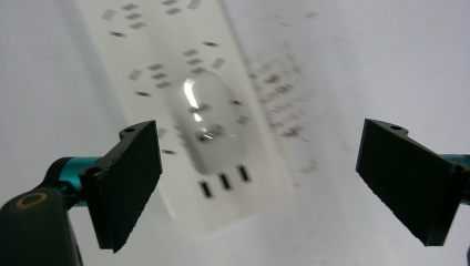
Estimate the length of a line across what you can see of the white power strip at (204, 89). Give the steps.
Real span ~ 8.5 cm
Opposite edges: (130, 122), (246, 71)
Span in pixels = sqrt((246 - 130)**2 + (122 - 71)**2) = 127 px
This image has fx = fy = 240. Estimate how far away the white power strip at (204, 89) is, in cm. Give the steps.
Distance = focal length * real span / span in pixels = 240 * 8.5 / 127 = 16.1 cm
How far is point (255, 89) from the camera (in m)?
0.191
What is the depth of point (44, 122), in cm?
18.3
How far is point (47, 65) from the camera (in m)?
0.181
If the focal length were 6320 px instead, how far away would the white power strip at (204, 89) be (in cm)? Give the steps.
Distance = focal length * real span / span in pixels = 6320 * 8.5 / 127 = 423.0 cm
